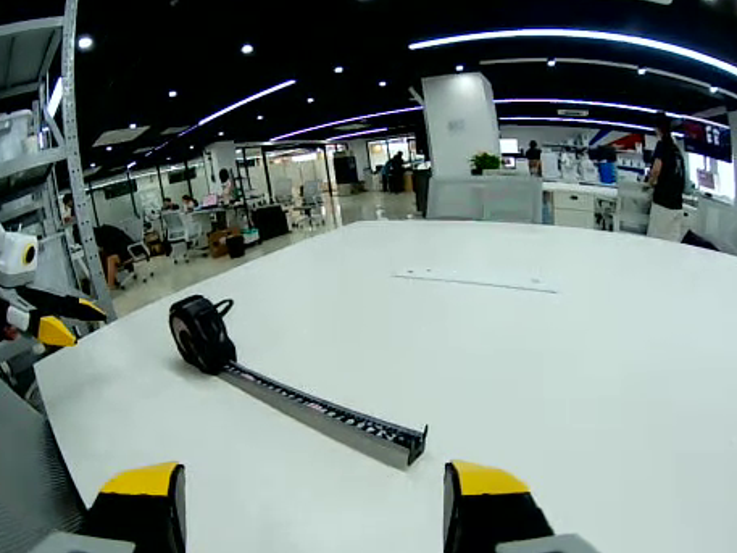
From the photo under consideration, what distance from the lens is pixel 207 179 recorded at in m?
5.13

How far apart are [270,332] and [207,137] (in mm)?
5966

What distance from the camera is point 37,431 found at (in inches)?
8.54

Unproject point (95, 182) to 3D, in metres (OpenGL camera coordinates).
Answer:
(-4.384, 1.697, -4.159)

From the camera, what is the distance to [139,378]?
343mm

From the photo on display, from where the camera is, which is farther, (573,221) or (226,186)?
(226,186)

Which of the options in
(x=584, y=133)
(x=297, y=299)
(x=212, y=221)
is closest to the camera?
(x=297, y=299)

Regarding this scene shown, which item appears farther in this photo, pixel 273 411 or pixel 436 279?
pixel 436 279

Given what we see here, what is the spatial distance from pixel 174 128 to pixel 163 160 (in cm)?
60.0

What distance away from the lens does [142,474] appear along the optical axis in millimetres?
71

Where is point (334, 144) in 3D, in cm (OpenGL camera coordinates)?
(-53.0, 232.0, -564.2)

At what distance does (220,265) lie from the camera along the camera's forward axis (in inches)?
150.81

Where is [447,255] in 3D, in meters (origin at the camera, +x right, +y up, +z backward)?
(0.173, 0.047, -0.734)

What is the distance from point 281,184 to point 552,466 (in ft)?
19.15

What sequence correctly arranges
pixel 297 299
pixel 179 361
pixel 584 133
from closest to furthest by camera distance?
pixel 179 361 < pixel 297 299 < pixel 584 133

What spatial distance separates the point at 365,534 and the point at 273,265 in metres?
0.71

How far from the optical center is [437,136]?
5076mm

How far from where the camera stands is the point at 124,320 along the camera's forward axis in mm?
553

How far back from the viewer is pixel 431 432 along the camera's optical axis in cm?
24.5

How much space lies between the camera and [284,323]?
472 millimetres

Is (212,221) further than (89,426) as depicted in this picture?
Yes

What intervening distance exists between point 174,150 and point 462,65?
4.94 metres

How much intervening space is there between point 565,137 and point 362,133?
4211mm
